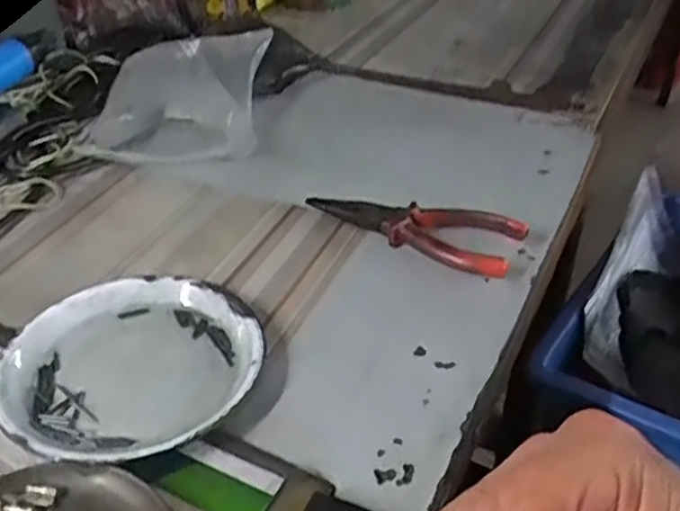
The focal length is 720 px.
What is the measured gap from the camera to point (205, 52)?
63.9 cm

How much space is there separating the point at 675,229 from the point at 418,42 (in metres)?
0.305

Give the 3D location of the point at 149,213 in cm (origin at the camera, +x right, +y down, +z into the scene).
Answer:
(-13.7, -3.0, 51.8)

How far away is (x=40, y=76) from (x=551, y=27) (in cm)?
57.1

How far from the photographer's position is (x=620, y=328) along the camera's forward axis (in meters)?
0.573

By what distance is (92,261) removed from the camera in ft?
1.551

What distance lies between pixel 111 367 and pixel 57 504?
8.8 centimetres

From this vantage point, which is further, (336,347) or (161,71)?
(161,71)

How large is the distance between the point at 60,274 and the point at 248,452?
19.7 cm

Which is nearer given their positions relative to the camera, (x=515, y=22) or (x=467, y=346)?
(x=467, y=346)

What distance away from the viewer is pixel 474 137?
65.3 cm

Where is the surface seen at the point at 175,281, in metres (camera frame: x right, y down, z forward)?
(-0.099, 0.015, 0.433)

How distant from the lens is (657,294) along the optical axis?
0.589m

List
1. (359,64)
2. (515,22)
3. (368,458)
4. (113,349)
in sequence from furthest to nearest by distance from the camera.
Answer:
1. (515,22)
2. (359,64)
3. (113,349)
4. (368,458)

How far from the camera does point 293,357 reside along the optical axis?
1.289 ft

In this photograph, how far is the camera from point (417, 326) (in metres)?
0.408

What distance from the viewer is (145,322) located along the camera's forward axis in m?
0.419

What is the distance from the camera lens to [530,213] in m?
0.628

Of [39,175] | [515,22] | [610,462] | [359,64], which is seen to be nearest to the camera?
[610,462]

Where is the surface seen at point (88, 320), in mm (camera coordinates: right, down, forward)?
(-145, 38, 416)

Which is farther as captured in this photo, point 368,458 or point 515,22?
point 515,22

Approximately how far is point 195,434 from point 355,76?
44.8cm

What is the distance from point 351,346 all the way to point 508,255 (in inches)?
5.39
